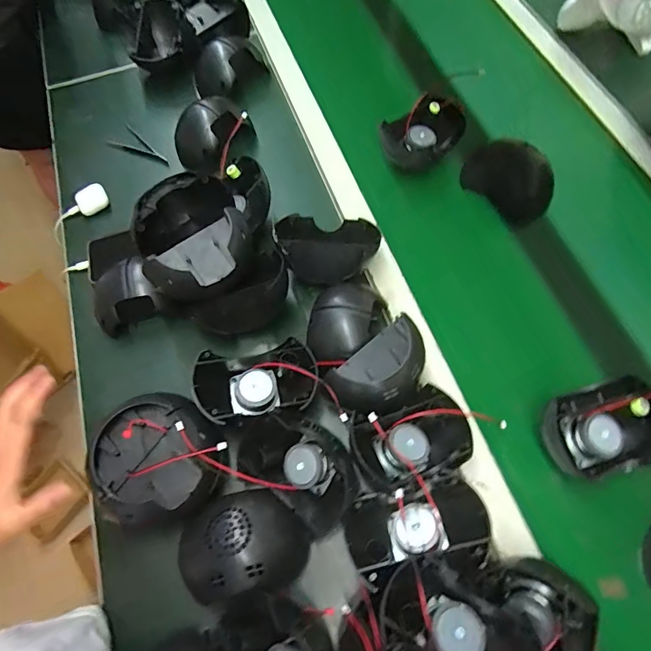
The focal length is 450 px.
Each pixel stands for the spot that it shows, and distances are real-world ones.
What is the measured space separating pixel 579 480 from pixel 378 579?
0.292 metres

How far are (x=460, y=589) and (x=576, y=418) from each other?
21.8cm

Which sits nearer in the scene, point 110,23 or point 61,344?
point 110,23

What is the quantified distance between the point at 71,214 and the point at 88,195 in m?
0.040

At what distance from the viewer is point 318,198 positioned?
99.6 centimetres

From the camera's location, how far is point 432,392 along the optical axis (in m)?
0.501

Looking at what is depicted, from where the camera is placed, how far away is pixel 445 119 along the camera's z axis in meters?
0.672

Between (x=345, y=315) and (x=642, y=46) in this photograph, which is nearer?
(x=345, y=315)

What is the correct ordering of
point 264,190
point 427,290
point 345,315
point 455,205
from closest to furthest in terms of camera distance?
point 345,315, point 264,190, point 455,205, point 427,290

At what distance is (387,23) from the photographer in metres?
1.241

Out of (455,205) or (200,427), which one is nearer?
(200,427)

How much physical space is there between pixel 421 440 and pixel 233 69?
0.657 metres

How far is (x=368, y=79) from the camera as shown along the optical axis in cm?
146.8

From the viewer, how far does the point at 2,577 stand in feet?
3.558

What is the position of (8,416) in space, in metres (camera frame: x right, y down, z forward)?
(-0.258, 0.074, 0.368)

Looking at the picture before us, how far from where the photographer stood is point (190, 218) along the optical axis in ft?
1.977

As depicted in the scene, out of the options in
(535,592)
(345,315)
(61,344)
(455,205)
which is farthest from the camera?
(61,344)

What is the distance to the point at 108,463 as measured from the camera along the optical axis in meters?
0.446

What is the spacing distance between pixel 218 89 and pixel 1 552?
118.3 cm

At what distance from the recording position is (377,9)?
3.949 feet

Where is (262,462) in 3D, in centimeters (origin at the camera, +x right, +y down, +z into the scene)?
(-6.6, 14.3, 47.0)

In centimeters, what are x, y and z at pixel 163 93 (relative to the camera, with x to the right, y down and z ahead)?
(-28.8, -41.1, 79.9)

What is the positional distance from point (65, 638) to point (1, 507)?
0.440ft
